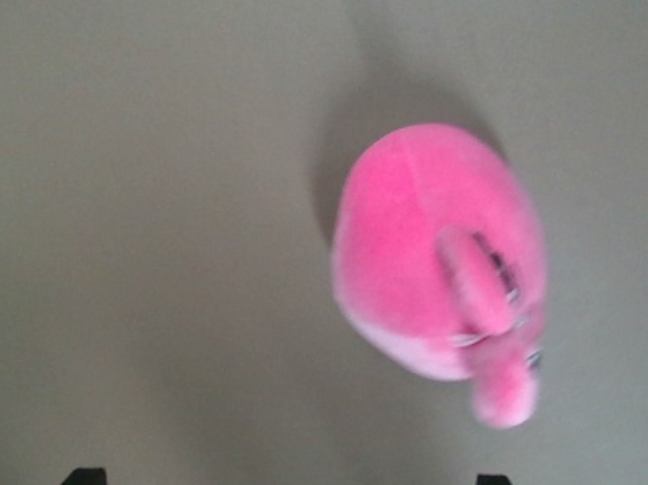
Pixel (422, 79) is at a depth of 0.46 metres.
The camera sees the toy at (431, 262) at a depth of 0.37 metres.
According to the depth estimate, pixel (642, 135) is 0.45 metres from the camera.
